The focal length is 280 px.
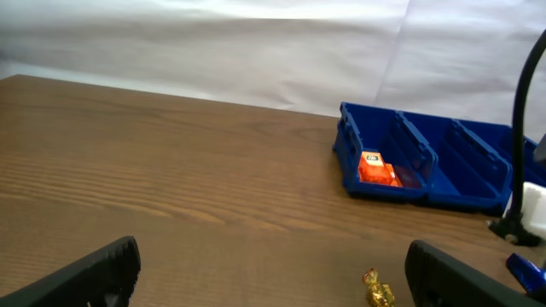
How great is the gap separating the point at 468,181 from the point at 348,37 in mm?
317

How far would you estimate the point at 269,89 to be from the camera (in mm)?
584

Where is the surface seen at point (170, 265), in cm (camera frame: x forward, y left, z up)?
(26.8, 9.4, -10.9)

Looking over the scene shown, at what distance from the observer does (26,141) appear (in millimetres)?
410

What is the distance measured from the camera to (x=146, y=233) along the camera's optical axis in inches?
11.68

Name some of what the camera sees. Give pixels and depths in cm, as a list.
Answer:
- tray (426, 162): 35.7 cm
- orange candies (377, 167): 39.4 cm
- gold candy (377, 291): 25.9 cm

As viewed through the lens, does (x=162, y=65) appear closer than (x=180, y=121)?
No

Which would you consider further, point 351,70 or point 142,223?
point 351,70

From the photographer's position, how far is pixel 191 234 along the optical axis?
0.992 feet

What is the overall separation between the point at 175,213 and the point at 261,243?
0.108 meters

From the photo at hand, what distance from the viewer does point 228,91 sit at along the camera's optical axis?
596 millimetres

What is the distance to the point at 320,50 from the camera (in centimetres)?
53.3

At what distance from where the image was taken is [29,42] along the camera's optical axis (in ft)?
1.886

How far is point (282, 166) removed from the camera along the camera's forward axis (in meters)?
0.434

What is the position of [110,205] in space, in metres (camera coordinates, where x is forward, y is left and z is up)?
(0.324, 0.184, -0.060)

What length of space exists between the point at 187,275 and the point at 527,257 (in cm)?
39.3

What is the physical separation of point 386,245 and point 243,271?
0.171m
